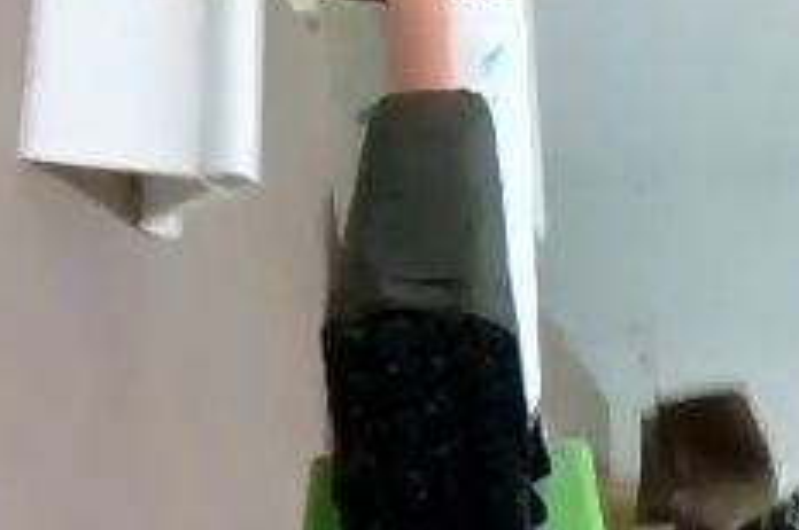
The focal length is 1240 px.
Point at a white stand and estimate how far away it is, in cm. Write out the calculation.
Position in the image: (146, 63)
Opposite edges: (25, 98), (260, 102)
Span in the image = √((260 - 25)² + (102 - 98)²) = 235 px
Actual span ≈ 11.3 cm
Depth = focal length × actual span / span in the image = 1240 × 11.3 / 235 = 59.6 cm
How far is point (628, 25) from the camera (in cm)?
365.2
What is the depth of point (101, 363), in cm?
61.5
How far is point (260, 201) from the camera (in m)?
0.846
